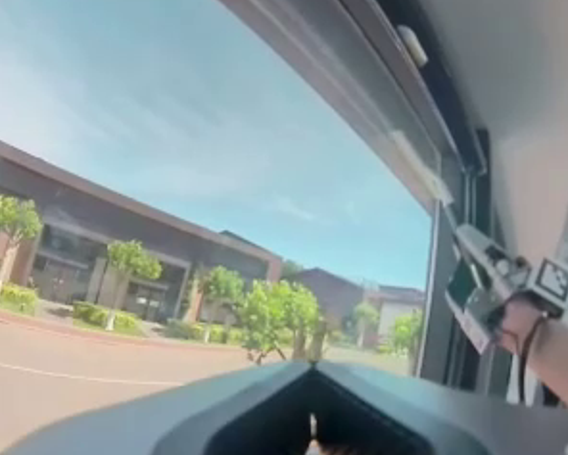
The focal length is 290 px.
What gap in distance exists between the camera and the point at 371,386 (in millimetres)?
81

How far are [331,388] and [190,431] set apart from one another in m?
0.05

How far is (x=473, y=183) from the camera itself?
61.4 centimetres

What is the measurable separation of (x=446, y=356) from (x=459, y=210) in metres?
0.33

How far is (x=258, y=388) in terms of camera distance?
8.2cm

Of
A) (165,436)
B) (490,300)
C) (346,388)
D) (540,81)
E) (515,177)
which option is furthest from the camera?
(515,177)

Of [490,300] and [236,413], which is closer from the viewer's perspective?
[236,413]

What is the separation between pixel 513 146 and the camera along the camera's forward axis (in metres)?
0.68

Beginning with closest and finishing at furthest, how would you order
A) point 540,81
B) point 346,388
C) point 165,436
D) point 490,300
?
point 165,436 → point 346,388 → point 490,300 → point 540,81

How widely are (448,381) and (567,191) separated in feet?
2.80

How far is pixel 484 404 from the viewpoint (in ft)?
0.21

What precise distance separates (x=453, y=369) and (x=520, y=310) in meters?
0.28

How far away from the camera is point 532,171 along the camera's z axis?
0.75 m

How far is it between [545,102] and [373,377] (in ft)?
2.60

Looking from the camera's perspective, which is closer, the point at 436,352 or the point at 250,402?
the point at 250,402

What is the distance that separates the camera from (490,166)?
2.064ft

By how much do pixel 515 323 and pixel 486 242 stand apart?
0.12 metres

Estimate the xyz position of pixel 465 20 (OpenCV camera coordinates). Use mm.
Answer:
(330, -387, 409)

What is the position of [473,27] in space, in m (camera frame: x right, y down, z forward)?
(0.351, -0.380, 0.417)

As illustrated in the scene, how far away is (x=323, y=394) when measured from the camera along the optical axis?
0.301 feet

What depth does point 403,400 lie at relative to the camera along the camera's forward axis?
0.07 meters

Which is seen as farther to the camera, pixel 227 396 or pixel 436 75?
pixel 436 75

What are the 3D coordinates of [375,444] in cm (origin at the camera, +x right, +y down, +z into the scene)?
(2.5, 6.3, 7.0)
